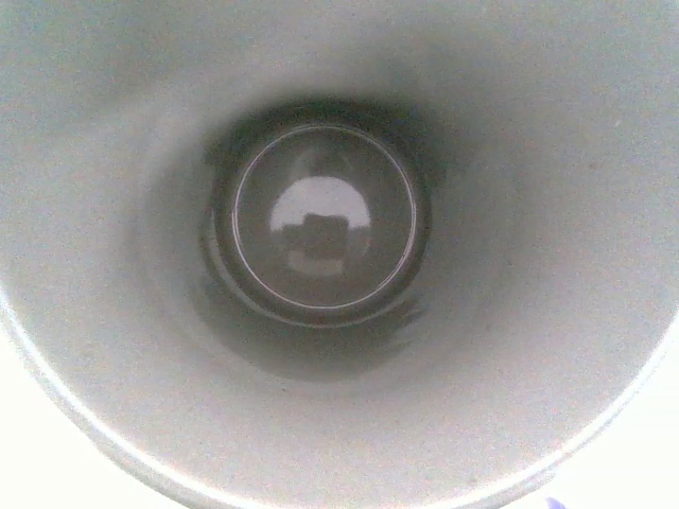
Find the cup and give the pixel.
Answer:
(319, 351)

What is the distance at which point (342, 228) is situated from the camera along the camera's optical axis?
0.160 metres

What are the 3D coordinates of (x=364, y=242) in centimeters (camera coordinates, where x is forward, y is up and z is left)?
(15.9, 0.5, -1.0)

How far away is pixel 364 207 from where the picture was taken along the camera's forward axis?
0.160 metres

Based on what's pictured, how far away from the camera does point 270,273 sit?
0.157 metres

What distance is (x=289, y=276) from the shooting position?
0.519 feet

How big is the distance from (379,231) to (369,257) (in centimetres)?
1.0

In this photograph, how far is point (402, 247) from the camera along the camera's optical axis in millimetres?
156

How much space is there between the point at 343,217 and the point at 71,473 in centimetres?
20.7

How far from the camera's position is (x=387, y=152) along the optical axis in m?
0.157

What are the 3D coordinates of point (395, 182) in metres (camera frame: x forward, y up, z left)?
(0.157, 0.028, -0.022)

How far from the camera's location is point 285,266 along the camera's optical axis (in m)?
0.158

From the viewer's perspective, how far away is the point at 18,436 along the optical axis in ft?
0.737
